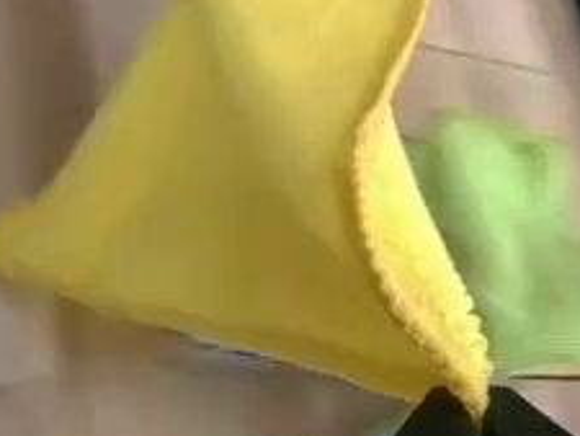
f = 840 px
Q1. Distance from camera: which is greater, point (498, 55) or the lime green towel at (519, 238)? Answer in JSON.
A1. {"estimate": "point (498, 55)"}

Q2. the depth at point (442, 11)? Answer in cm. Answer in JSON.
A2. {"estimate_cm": 54.0}

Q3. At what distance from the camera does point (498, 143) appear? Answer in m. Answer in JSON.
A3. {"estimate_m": 0.439}

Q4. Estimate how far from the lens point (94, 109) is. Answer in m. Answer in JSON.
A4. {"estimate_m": 0.463}

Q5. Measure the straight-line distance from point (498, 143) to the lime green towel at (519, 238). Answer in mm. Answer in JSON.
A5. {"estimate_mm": 59}

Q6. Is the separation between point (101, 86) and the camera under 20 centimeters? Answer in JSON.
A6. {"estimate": false}

